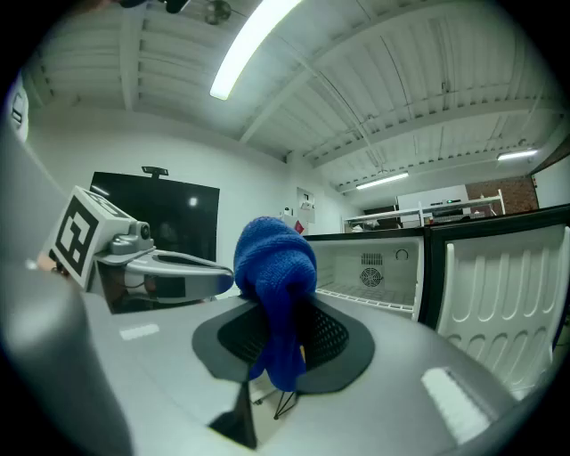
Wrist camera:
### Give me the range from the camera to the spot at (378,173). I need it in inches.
~116.2 in

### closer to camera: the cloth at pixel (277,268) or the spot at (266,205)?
the cloth at pixel (277,268)

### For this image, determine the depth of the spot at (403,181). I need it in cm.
~278.0 cm

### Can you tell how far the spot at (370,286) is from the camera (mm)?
~479 mm

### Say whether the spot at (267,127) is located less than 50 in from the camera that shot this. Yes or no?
no

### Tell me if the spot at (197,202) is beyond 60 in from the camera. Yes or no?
no

